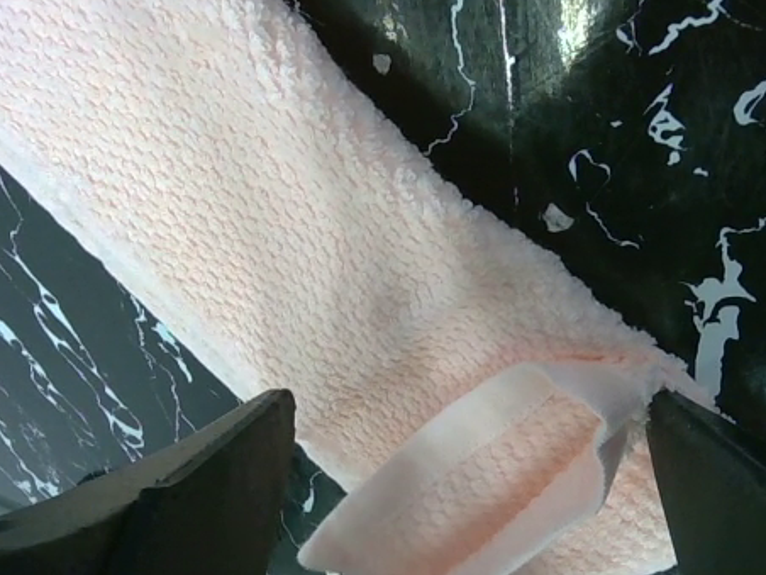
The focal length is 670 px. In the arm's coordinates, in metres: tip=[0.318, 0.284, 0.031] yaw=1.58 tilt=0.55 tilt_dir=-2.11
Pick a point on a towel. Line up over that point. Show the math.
Towel: pixel (116, 51)
Going straight down, the gripper lands at: (477, 394)
Error right in the picture ≈ -0.095 m
Error up in the picture ≈ 0.066 m
Picture right, in the arm's axes = (cos(yaw), sin(yaw)) = (cos(1.58), sin(1.58)) = (-0.009, 1.000)
Picture up, in the arm's axes = (-sin(yaw), cos(yaw)) = (-1.000, -0.009)
Move = error right × picture right + error up × picture up = -0.095 × (-0.009, 1.000) + 0.066 × (-1.000, -0.009) = (-0.065, -0.096) m
New position = tip + move = (0.318, 0.284) + (-0.065, -0.096) = (0.253, 0.188) m
Length of the move = √((-0.065)² + (-0.096)²) = 0.116 m
Already lined up (within 0.02 m)? 0.116 ≥ 0.02, so no
